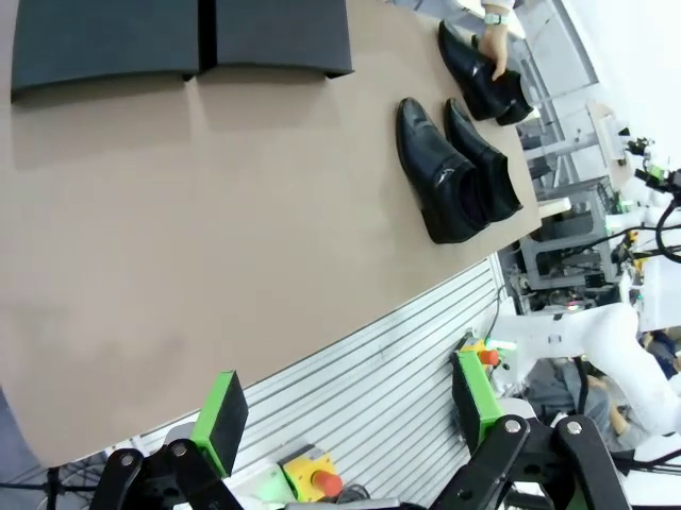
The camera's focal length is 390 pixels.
[request] Give your best guess for how wide the black leather shoe at [443, 177] is. Use cm.
[reply] 10
